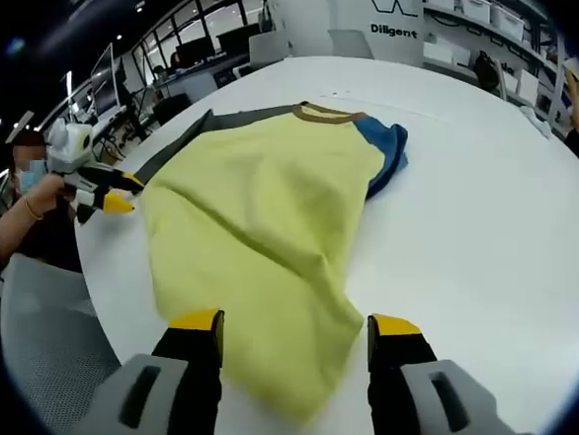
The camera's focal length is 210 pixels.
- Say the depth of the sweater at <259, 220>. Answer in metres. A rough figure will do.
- 0.19 metres
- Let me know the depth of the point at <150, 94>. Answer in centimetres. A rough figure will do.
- 326 centimetres
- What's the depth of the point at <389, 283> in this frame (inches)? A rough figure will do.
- 6 inches
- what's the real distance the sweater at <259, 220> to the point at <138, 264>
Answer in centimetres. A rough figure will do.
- 17 centimetres
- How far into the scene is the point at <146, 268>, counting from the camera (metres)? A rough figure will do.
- 0.20 metres
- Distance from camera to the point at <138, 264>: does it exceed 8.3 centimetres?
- Yep
